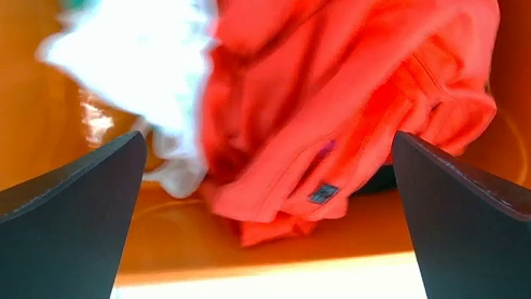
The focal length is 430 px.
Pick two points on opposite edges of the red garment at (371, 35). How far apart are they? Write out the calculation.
Real span ≈ 16.5 cm
Edge pixels: (217, 35), (494, 35)
Span in pixels = 494 − 217 = 277 px
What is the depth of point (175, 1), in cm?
24.8
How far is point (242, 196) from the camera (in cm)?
24.6
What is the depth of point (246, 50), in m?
0.257
